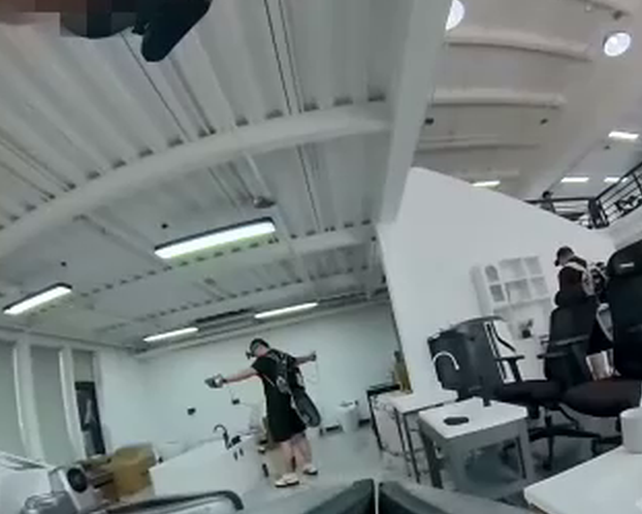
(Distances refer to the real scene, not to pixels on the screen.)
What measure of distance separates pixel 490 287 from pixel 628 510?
3.90 meters

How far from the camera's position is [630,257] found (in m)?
1.23

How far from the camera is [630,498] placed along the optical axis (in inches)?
10.86

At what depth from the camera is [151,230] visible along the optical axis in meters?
3.14

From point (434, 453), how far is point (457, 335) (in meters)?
1.17

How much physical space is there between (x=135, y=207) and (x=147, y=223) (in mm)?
307

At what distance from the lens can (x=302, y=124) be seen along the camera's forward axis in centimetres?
216.0

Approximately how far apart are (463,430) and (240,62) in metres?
2.30

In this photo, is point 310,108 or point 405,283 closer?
point 310,108

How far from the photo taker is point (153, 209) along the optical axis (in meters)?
2.86

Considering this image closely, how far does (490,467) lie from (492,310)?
8.988 feet

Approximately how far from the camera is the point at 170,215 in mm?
3010

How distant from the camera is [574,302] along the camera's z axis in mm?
1747

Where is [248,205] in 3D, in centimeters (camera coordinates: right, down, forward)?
(-71.3, -51.6, 314.5)

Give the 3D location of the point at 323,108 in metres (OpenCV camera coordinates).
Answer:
(-0.007, -1.058, 2.196)

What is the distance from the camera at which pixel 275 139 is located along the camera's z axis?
2.15m

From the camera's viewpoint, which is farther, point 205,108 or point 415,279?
point 415,279

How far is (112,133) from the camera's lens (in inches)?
77.85

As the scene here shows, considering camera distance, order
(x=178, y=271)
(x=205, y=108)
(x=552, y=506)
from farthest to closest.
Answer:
(x=178, y=271) → (x=205, y=108) → (x=552, y=506)

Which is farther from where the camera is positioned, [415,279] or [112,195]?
[415,279]

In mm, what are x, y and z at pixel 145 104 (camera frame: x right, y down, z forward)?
(-1111, -985, 1864)

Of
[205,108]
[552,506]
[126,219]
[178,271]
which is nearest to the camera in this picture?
[552,506]

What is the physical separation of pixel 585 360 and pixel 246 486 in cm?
367.9
